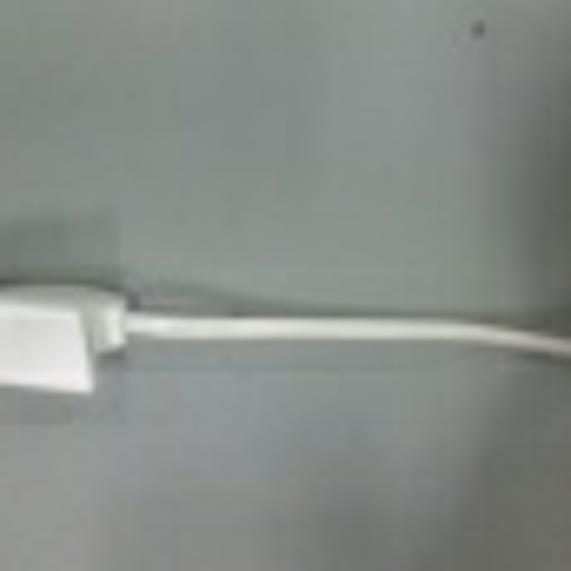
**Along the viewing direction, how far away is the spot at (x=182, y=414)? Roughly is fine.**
36 cm

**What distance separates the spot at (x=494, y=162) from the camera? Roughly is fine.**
33 cm

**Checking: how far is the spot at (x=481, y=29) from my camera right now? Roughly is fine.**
31 cm

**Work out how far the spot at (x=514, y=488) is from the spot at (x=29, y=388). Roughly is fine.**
18 cm

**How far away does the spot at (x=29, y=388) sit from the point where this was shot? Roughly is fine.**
36 cm

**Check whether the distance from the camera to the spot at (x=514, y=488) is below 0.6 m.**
Yes

